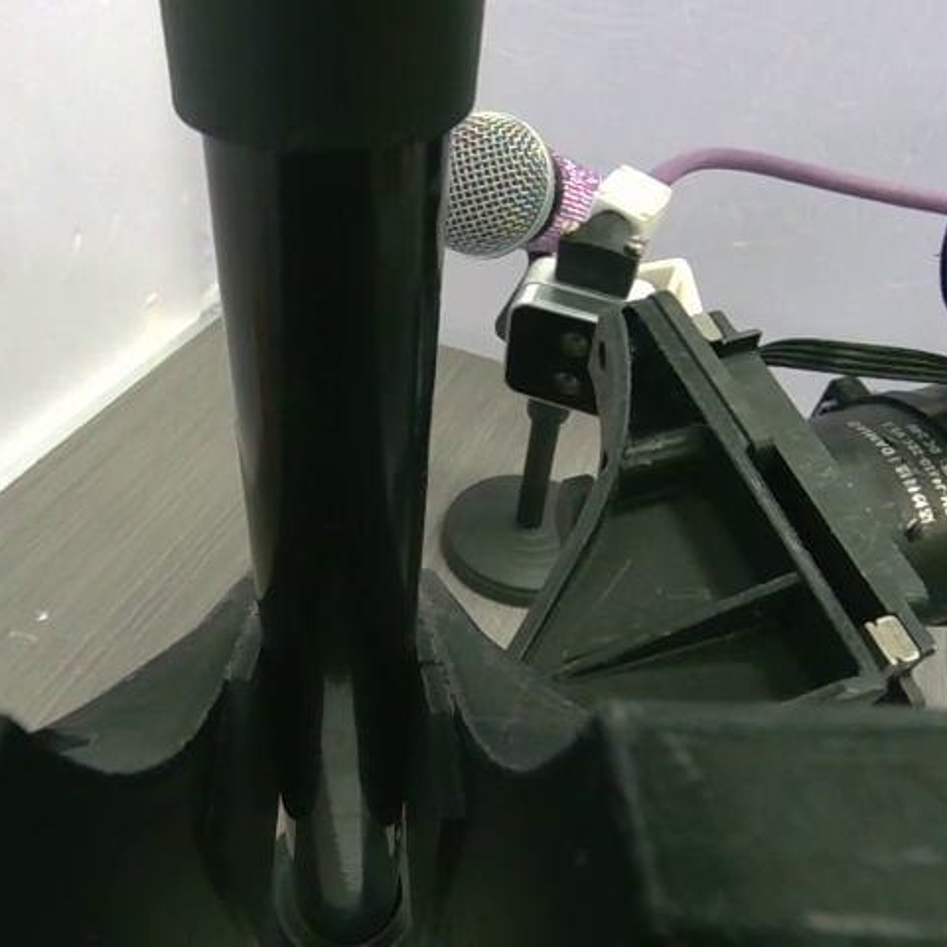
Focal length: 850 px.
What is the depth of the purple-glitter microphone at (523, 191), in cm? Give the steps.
Physical span ~ 4.2 cm
Edge pixels: (520, 248), (528, 126)
Span in the image = sqrt((528 - 520)**2 + (248 - 126)**2) = 122 px
Depth = focal length * physical span / span in the image = 850 * 4.2 / 122 = 29.3 cm
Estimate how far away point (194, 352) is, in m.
0.72
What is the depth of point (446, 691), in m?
0.09
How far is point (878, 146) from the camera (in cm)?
52.1
